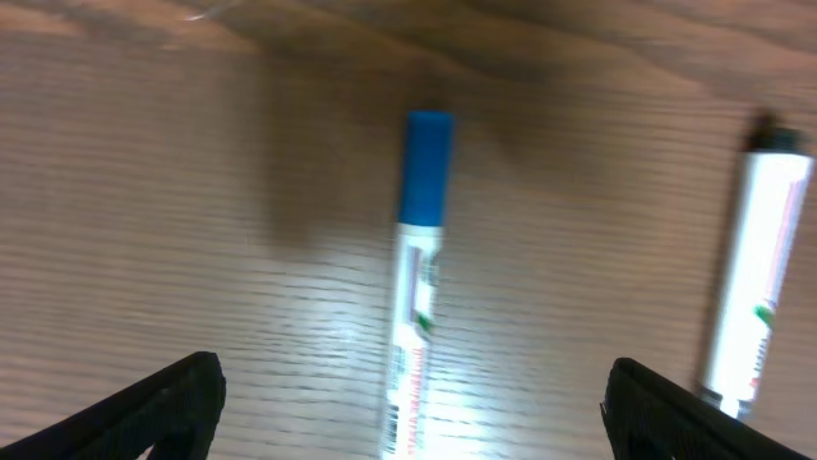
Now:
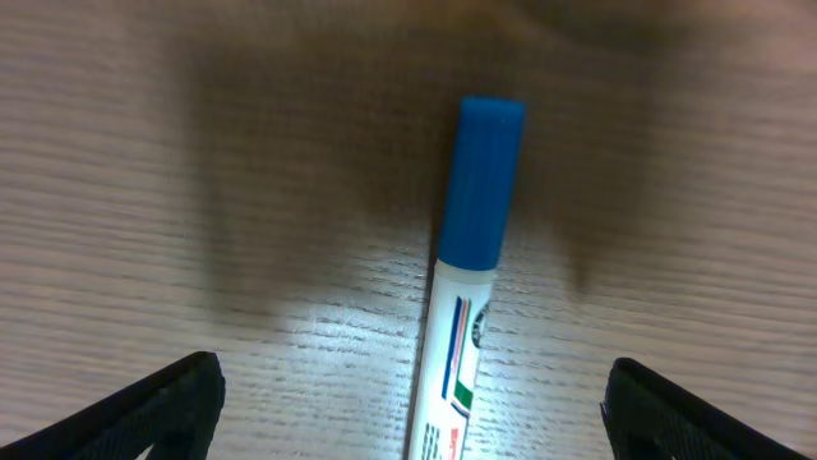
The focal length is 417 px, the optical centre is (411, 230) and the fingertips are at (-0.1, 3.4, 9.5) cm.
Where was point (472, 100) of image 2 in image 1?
[417, 113]
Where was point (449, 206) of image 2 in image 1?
[406, 184]
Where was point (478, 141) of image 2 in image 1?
[421, 139]
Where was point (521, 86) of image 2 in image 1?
[452, 104]
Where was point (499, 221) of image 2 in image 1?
[439, 192]
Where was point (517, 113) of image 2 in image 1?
[447, 120]
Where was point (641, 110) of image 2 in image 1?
[535, 118]
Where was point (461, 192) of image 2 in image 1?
[413, 173]
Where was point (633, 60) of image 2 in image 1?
[527, 86]
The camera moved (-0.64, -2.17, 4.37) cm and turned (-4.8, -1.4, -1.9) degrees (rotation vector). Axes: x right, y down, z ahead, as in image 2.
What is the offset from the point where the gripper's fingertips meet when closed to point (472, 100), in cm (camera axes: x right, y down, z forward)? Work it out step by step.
In image 1: (417, 113)
Lens distortion: small
With the camera's turn undone = (417, 113) rotated by (4.8, 1.4, 1.9) degrees = (432, 75)
Shift in x = 432 − 472 = -40 px
Pixels from centre = 432 − 411 = 21 px
Depth = (focal length × move right − pixels from centre × move ahead) ÷ shift = (417 × (-0.64) − 21 × 4.37) ÷ (-40) = (-266.88 − 91.77) ÷ (-40) = -358.65 ÷ (-40) = 9.0 cm
Right of the camera = (x − centre x) × depth ÷ focal length = (472 − 411) × 9.0 ÷ 417 = 1.3 cm
Down from the camera = (y − centre y) × depth ÷ focal length = (100 − 230) × 9.0 ÷ 417 = -2.8 cm
Offset = (right, down, depth) − fingertips = (1.3, -2.8, 9.0) − (-0.1, 3.4, 9.5) = (1.4, -6.2, -0.5) cm
Between the fingers? no
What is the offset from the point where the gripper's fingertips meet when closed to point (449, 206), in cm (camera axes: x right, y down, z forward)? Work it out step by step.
In image 1: (406, 184)
Lens distortion: small
With the camera's turn undone = (406, 184) rotated by (4.8, 1.4, 1.9) degrees = (418, 148)
Shift in y = 148 − 206 = -58 px
Pixels from centre = 148 − 230 = -82 px
Depth = (focal length × move down − pixels from centre × move ahead) ÷ shift = (417 × (-2.17) − (-82) × 4.37) ÷ (-58) = (-904.89 − (-358.34)) ÷ (-58) = -546.55 ÷ (-58) = 9.4 cm
Right of the camera = (x − centre x) × depth ÷ focal length = (449 − 411) × 9.4 ÷ 417 = 0.9 cm
Down from the camera = (y − centre y) × depth ÷ focal length = (206 − 230) × 9.4 ÷ 417 = -0.5 cm
Offset = (right, down, depth) − fingertips = (0.9, -0.5, 9.4) − (-0.1, 3.4, 9.5) = (1.0, -3.9, -0.1) cm
Between the fingers? no
